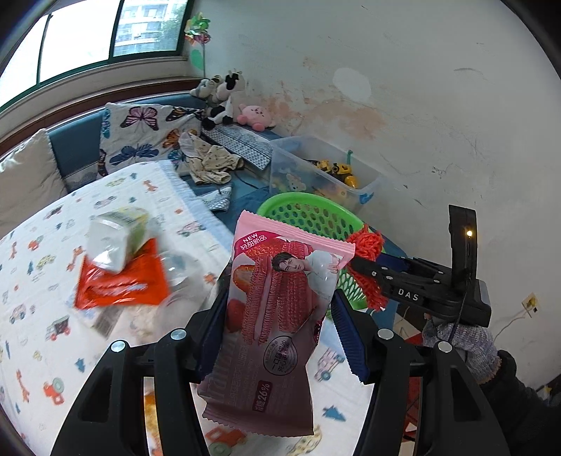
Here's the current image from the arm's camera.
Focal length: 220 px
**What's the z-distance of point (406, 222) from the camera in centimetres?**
It's 88.3 cm away.

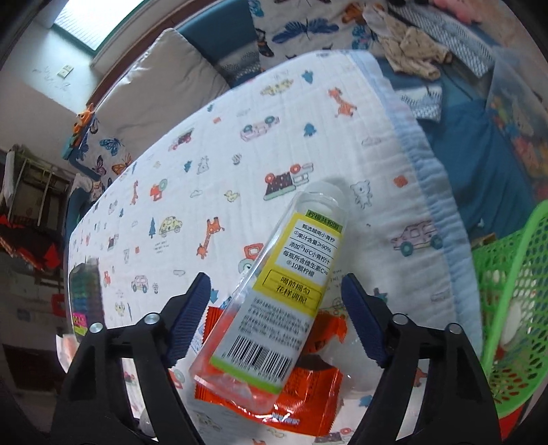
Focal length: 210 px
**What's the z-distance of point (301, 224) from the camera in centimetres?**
It's 12.7 cm away.

